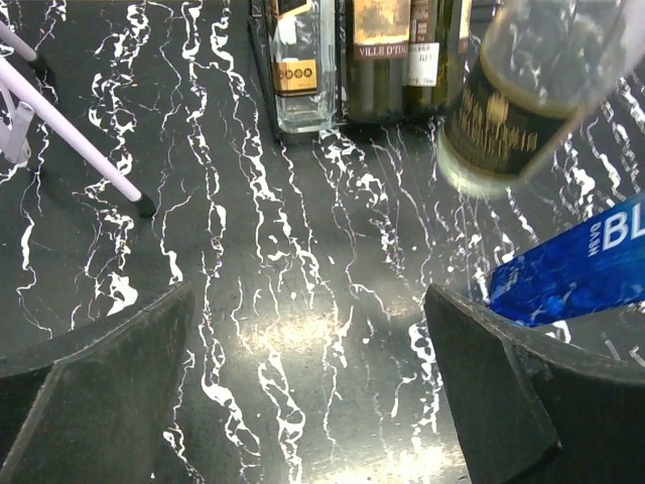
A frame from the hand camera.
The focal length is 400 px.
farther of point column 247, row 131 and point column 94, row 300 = point column 247, row 131
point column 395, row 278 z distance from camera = 45.0 cm
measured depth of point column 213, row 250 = 42.9 cm
